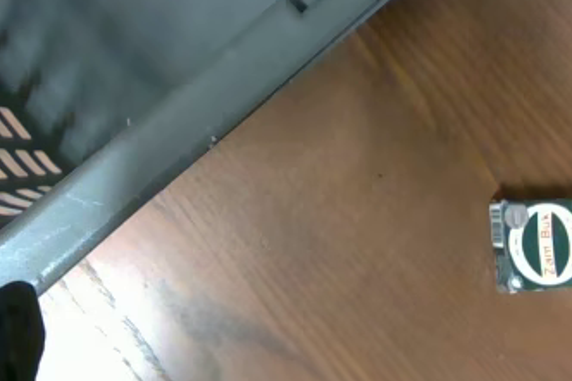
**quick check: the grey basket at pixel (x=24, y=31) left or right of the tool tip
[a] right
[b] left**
[b]

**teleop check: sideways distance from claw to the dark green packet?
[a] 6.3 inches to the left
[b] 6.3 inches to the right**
[b]

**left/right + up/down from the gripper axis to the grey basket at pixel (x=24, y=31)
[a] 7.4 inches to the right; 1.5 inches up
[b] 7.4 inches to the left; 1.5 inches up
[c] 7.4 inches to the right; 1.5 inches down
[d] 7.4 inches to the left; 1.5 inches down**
[d]

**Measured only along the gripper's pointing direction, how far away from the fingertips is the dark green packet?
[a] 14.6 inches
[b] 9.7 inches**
[b]

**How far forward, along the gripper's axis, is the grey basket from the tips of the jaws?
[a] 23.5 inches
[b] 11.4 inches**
[b]

